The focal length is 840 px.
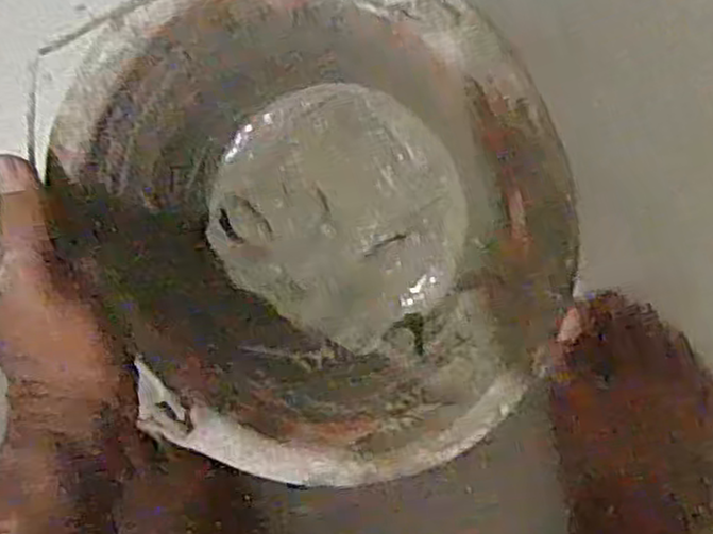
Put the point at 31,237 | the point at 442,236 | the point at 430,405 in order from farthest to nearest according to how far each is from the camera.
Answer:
the point at 442,236, the point at 430,405, the point at 31,237

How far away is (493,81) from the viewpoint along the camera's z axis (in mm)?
386

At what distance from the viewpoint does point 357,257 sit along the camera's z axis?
528mm

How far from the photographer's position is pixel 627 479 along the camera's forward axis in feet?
1.705

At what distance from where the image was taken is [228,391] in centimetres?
43.5

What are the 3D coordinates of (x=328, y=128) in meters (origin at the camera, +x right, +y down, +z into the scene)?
(-0.018, -0.087, 0.527)

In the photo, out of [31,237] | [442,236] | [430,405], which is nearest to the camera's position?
[31,237]

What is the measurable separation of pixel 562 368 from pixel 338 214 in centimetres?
17.0

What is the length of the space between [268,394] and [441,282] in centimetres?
12.9

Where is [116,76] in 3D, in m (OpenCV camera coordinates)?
(-0.121, -0.096, 0.417)

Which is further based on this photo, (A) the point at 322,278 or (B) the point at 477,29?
(A) the point at 322,278

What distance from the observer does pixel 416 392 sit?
44.0 centimetres

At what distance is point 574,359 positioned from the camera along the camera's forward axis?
0.531 metres

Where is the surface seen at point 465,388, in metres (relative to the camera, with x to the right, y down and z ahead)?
(0.054, 0.060, 0.419)

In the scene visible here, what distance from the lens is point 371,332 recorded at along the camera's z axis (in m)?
0.524

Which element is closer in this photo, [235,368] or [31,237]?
[31,237]

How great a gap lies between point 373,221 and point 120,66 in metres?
0.184

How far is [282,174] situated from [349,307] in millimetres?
95

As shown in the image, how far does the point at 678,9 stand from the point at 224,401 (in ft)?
1.233

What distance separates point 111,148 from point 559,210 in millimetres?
231

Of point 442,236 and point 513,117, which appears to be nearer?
point 513,117

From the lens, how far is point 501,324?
1.379 feet

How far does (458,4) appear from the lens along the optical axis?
0.377 metres
